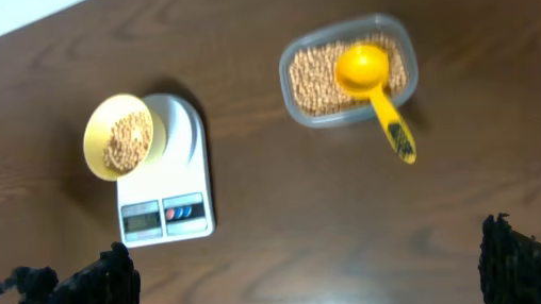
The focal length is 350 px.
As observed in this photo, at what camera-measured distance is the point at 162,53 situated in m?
0.597

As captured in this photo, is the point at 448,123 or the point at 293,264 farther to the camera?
the point at 293,264

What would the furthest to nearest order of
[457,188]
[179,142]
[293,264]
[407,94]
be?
[179,142]
[293,264]
[457,188]
[407,94]

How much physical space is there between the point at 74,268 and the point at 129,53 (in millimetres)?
370

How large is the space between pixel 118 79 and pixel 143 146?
177 millimetres

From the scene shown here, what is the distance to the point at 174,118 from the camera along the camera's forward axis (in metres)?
0.517

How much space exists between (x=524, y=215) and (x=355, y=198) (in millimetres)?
196

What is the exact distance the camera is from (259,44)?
53.6 centimetres

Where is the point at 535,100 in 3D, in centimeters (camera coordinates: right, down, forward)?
(32.1, -6.3, 39.3)

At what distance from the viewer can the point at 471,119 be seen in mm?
415

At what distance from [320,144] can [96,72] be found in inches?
17.18

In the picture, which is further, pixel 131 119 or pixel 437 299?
pixel 131 119

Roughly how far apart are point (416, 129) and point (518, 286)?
1.300 feet

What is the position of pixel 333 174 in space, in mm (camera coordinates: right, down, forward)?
(86, 31, 464)

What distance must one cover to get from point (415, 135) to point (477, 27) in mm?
166

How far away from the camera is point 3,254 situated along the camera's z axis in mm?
637

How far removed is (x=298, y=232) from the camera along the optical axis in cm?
46.8

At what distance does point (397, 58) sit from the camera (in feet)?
1.351

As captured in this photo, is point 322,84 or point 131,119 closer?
point 322,84

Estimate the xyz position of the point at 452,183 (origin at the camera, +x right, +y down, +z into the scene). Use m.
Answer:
(0.224, 0.039, 0.411)

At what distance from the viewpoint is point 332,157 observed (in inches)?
18.43

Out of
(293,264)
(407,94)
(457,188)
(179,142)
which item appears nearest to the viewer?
(407,94)

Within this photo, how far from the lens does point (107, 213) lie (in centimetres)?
57.7
